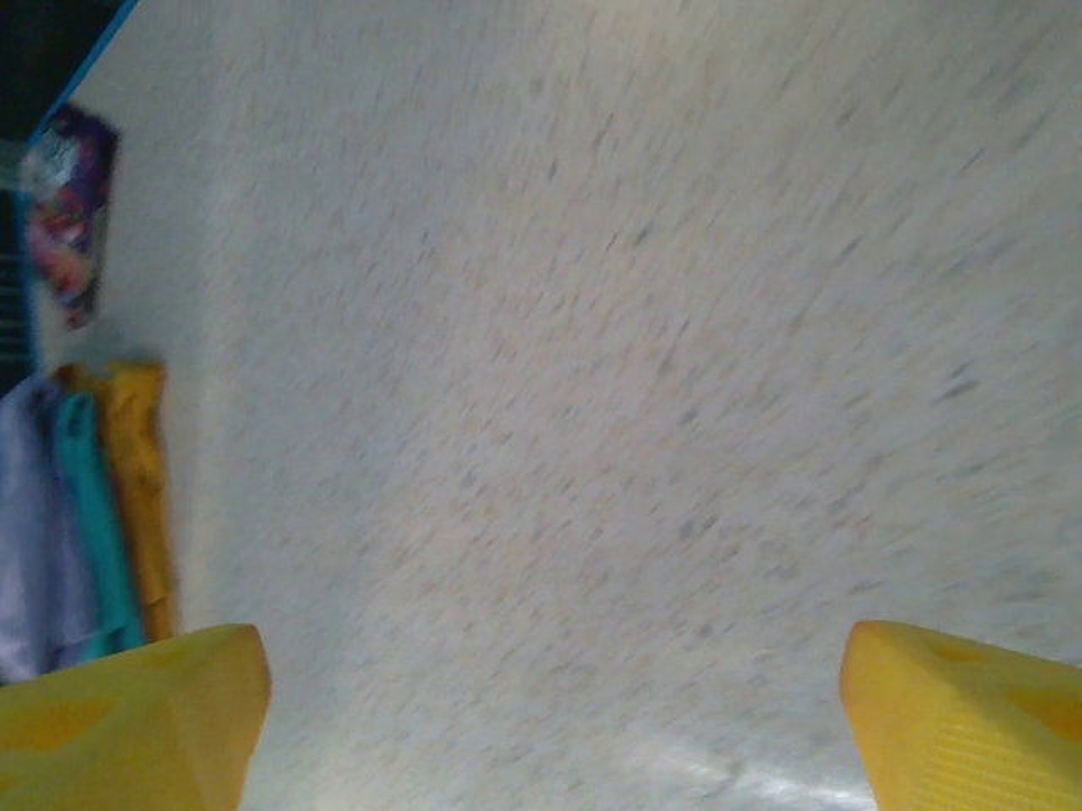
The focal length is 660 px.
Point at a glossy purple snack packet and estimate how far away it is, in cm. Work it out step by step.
Pixel: (70, 164)
Edge pixels: (52, 290), (76, 107)
Apparent size = √((76 − 52)² + (290 − 107)²) = 185 px
True size ≈ 15.3 cm
Depth = focal length × true size / apparent size = 660 × 15.3 / 185 = 54.6 cm
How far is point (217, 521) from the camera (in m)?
0.425
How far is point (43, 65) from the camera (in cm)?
58.0
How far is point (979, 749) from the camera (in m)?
0.066
